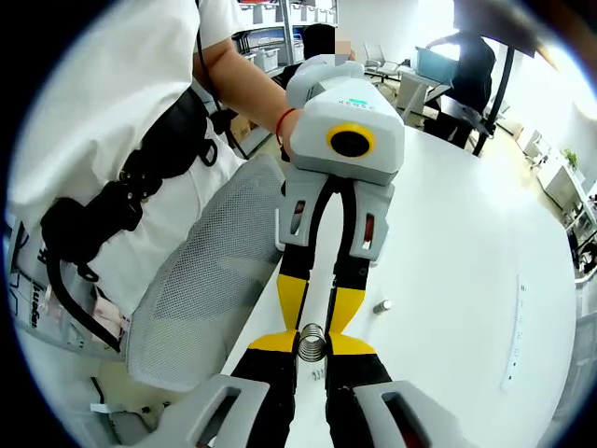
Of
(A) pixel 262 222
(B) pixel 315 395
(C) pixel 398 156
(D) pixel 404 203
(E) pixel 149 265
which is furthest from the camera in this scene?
(D) pixel 404 203

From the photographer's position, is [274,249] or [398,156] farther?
[274,249]

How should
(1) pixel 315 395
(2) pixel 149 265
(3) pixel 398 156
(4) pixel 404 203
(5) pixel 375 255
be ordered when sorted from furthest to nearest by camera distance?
(4) pixel 404 203 > (1) pixel 315 395 > (2) pixel 149 265 > (5) pixel 375 255 > (3) pixel 398 156

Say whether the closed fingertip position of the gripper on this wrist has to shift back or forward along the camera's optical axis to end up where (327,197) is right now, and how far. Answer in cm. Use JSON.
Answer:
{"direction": "forward", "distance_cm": 3.2}

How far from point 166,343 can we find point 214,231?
0.20 m

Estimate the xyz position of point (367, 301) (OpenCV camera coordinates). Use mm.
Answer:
(104, 106, 315)

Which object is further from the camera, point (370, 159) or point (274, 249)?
point (274, 249)

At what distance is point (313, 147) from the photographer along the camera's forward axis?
0.377 ft

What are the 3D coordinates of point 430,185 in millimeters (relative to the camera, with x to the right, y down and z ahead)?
(319, -138, 428)

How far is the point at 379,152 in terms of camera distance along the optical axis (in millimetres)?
103

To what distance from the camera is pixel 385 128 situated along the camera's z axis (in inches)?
3.39

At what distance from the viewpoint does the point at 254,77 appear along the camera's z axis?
18.9cm

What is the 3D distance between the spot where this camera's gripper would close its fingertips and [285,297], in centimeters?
2.9

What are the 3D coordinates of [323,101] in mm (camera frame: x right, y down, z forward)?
(8, -72, 86)

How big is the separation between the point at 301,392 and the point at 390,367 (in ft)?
0.49

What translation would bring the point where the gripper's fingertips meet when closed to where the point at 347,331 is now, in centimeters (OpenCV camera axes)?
(6.2, 9.1, 16.9)

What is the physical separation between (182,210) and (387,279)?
33.5 cm

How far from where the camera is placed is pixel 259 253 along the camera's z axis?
14.05 inches

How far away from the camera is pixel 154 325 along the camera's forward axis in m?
0.21

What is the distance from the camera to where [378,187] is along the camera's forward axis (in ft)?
0.47

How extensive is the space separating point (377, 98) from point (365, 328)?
31.2 centimetres

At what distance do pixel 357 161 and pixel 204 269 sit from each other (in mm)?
276

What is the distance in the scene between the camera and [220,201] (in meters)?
0.29

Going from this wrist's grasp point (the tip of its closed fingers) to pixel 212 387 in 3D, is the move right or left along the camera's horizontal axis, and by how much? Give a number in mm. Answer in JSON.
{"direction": "left", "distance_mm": 38}

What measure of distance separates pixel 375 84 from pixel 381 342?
3698 millimetres

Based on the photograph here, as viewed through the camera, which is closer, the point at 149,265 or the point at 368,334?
the point at 149,265

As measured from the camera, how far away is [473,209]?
384 mm
